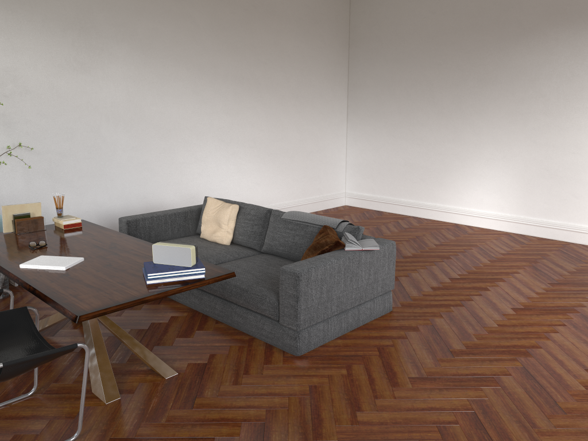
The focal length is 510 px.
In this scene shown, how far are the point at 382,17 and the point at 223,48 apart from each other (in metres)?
2.92

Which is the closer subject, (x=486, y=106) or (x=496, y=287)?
(x=496, y=287)

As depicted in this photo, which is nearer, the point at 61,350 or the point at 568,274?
the point at 61,350

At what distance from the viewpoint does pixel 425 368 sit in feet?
11.6

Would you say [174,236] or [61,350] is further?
[174,236]

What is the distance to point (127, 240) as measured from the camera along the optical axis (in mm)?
3991

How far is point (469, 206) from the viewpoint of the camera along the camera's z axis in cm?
783

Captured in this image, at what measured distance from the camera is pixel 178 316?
442 centimetres

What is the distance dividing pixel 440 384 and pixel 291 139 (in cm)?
562

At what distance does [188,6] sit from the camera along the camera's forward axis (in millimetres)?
6537

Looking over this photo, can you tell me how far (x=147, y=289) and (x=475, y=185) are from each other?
608cm

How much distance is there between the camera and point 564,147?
6.76 metres

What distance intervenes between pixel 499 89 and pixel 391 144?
1956 mm

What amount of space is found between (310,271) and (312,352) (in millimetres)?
620

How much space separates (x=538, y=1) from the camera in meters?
6.68

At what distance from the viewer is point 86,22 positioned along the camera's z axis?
5672 millimetres

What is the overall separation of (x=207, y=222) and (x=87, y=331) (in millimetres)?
2138

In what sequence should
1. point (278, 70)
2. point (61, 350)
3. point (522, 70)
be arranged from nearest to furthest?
point (61, 350) → point (522, 70) → point (278, 70)

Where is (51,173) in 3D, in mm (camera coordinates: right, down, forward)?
(-2695, -645, 5668)

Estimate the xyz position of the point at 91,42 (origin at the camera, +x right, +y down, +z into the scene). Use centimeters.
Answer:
(-228, -213, 574)

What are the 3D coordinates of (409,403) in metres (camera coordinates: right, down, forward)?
(0.71, 1.05, 3.12)

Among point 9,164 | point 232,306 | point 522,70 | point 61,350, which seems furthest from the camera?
point 522,70

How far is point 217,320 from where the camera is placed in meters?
4.34
